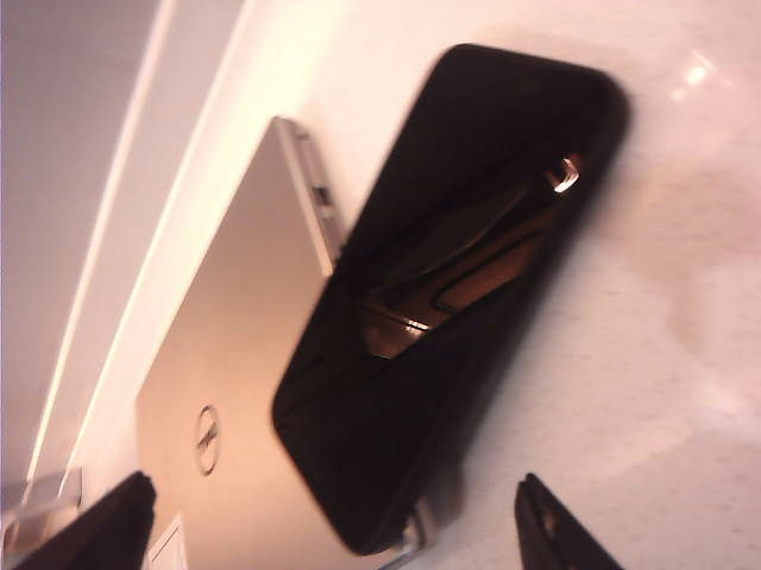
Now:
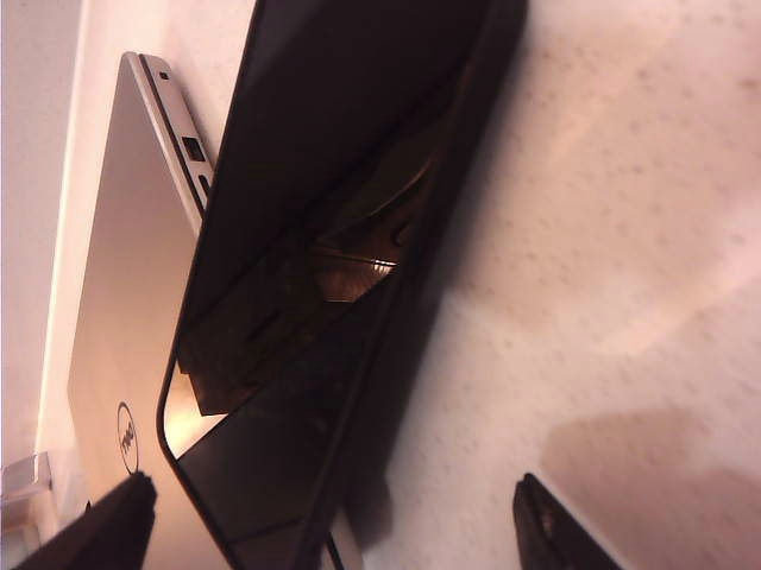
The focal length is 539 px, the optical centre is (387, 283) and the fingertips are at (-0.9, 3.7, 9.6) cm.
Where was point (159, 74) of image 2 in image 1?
[298, 136]
